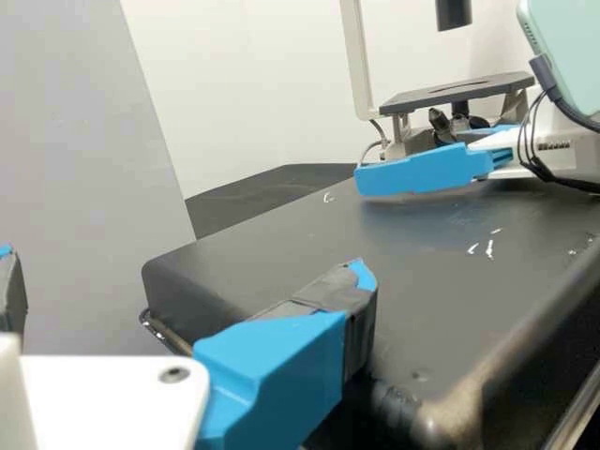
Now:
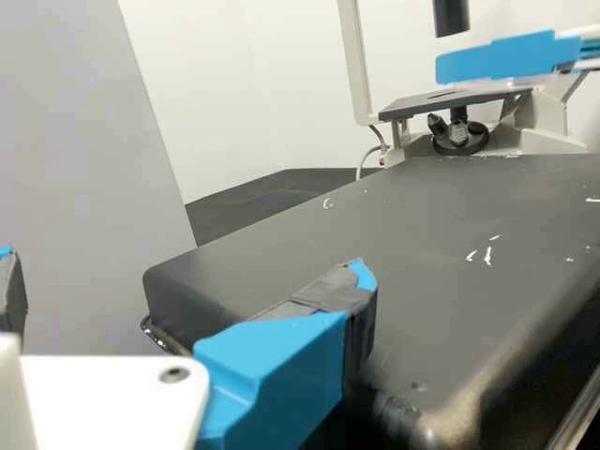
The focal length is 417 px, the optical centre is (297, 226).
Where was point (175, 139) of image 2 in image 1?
[175, 133]
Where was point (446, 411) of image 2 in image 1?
[447, 401]
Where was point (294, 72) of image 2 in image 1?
[295, 67]
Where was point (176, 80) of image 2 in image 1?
[176, 74]
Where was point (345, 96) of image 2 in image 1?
[346, 90]
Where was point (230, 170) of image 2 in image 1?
[230, 164]
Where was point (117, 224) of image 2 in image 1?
[118, 217]
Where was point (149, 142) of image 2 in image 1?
[149, 134]
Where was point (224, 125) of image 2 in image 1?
[224, 119]
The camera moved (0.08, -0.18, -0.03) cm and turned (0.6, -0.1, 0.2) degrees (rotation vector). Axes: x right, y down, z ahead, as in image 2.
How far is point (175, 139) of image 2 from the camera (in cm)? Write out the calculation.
In image 1: (175, 133)
Lens distortion: small
Corrected for the turn = (175, 133) rotated by (-0.6, 0.1, -0.2) degrees = (176, 138)
Shift in x = 176 - 175 = 1 px, too small to triangulate
Depth by eye ~ 108.5 cm
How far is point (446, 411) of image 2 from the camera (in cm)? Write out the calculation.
In image 1: (447, 401)
Lens distortion: small
Corrected for the turn = (447, 401) rotated by (-0.6, 0.1, -0.2) degrees = (449, 406)
Shift in y = 406 - 411 = -5 px, too small to triangulate
Depth by eye ~ 13.1 cm
